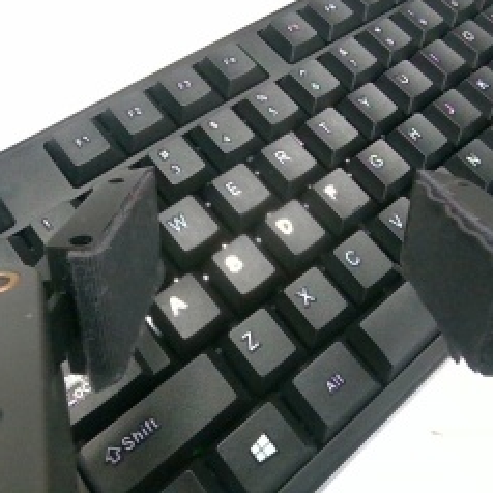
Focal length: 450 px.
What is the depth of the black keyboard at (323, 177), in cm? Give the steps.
Physical size ≈ 13.0 cm
Edge pixels: (246, 29), (426, 375)
Size in the image = √((426 - 246)² + (375 - 29)²) = 390 px
Distance = focal length · physical size / size in the image = 450 · 13.0 / 390 = 15.0 cm
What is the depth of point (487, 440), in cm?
12.8
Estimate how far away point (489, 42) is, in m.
0.168
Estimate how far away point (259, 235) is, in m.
0.130
